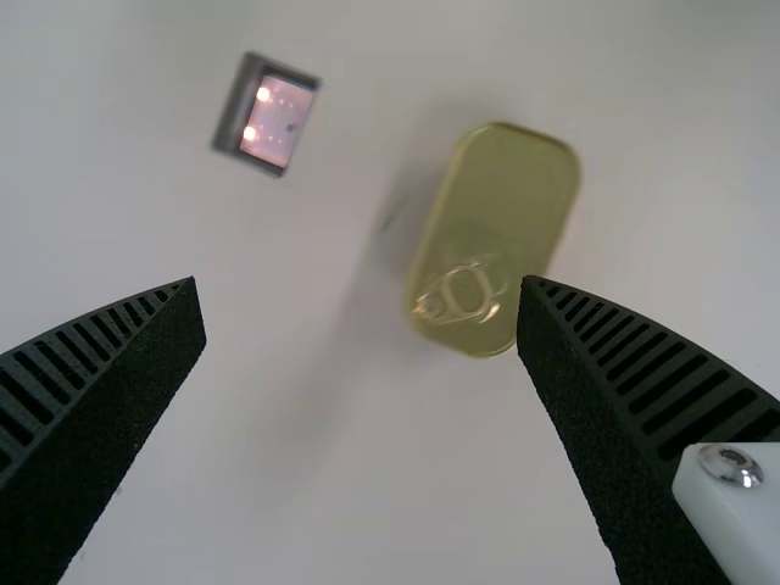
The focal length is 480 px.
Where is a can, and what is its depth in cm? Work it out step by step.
Location: (506, 196)
Edges: (444, 344), (534, 132)
Size in pixels = sqrt((534 - 444)^2 + (344 - 132)^2) = 230 px
Real size: about 10.0 cm
Depth = focal length * real size / size in pixels = 480 * 10.0 / 230 = 20.9 cm
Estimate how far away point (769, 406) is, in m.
0.073
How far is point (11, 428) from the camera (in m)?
0.076
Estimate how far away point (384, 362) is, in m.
0.274
